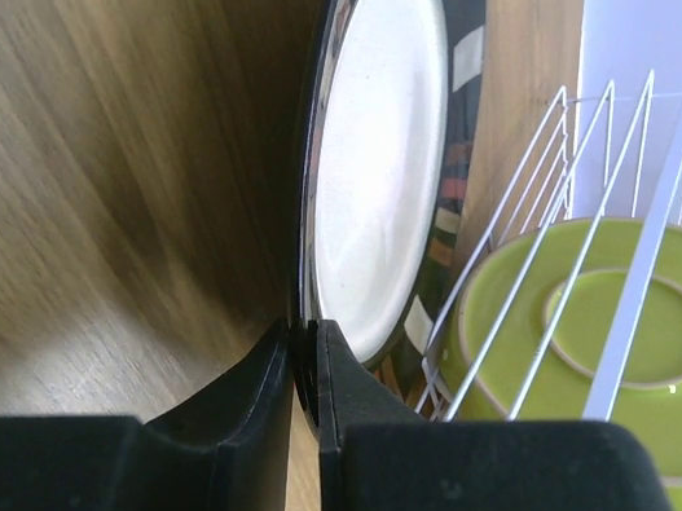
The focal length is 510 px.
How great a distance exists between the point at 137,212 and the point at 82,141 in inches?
0.99

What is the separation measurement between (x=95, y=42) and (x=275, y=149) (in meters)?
0.073

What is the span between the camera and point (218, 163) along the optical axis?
166 mm

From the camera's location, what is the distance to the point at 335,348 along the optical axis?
0.374ft

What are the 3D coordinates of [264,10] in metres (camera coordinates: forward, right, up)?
(0.171, -0.026, 0.082)

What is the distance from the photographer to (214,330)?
179mm

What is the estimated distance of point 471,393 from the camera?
26.5 centimetres

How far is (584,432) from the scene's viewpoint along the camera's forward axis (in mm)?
33

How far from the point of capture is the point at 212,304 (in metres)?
0.176

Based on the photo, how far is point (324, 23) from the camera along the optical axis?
0.119 meters

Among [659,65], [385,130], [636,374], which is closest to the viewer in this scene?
[385,130]

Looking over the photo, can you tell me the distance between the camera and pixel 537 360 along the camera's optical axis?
250mm

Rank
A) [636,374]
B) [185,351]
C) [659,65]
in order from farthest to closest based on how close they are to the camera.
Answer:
1. [659,65]
2. [636,374]
3. [185,351]

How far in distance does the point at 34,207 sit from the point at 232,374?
6.9 cm

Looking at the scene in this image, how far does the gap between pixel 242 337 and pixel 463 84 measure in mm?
170

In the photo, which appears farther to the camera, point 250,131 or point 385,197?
point 385,197

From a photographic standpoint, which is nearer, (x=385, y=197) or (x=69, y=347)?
(x=69, y=347)

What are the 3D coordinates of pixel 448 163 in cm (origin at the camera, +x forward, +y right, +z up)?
(27.4, 5.7, 4.9)

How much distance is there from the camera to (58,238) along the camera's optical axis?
0.128 meters

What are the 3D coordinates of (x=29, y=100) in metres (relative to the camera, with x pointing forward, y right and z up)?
(0.116, -0.073, 0.036)

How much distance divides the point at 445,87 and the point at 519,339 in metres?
0.139

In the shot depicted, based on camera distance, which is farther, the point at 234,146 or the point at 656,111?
the point at 656,111

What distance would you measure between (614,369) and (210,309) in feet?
0.601
